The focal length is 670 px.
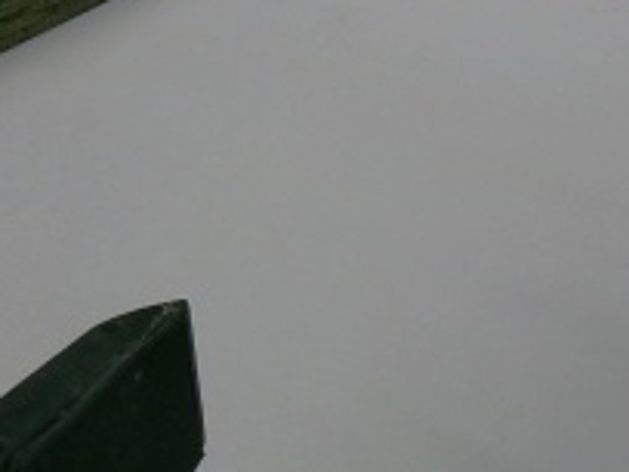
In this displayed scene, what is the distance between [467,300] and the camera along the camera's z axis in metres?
0.239

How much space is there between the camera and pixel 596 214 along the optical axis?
25.7 cm

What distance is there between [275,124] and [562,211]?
15.6 centimetres

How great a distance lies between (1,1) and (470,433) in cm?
41.2

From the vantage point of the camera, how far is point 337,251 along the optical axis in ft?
0.896

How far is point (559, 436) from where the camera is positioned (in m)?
0.190

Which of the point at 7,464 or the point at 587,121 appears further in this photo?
the point at 587,121

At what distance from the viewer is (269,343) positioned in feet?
0.803

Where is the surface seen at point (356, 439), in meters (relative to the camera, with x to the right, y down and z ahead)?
(0.013, 0.063, 0.207)

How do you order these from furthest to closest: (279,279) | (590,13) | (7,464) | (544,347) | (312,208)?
(590,13), (312,208), (279,279), (544,347), (7,464)

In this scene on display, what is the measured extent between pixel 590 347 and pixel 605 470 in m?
0.046

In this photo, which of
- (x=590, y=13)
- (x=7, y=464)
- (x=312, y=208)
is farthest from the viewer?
(x=590, y=13)

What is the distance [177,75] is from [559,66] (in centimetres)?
21.6

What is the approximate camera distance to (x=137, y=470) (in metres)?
0.076

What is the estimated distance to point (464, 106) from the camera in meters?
0.334

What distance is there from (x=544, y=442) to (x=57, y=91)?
1.141 ft

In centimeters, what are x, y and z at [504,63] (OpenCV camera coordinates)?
(10.3, -9.4, 35.7)

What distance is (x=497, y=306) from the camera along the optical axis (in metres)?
0.233

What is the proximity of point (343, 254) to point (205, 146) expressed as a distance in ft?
0.374

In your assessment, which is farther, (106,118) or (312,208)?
(106,118)

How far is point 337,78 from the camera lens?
0.378m

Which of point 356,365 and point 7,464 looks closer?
point 7,464

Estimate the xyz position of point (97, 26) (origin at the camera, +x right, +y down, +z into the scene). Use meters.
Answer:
(-0.139, -0.137, 0.487)
